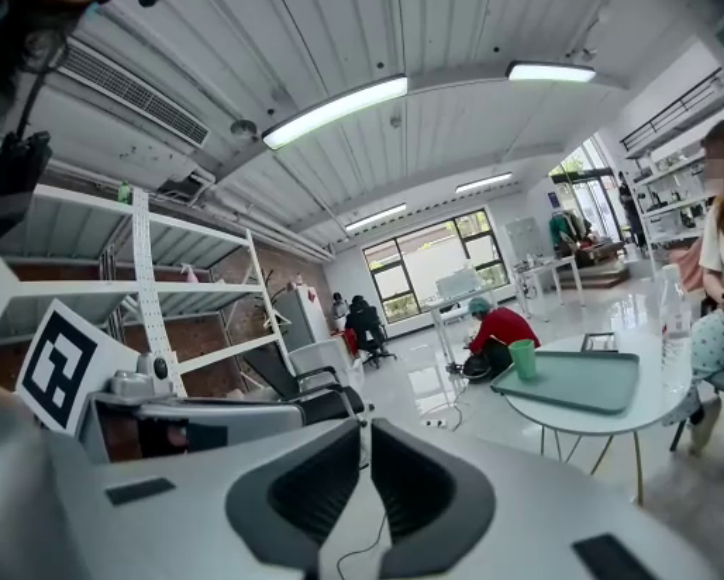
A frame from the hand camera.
The camera sees the surface at (359, 401) at a depth of 4.2 ft.
The camera is separated from the surface at (366, 234) by 16.4 ft.
As for the surface at (544, 356) and the surface at (389, 375), the farther away is the surface at (389, 375).
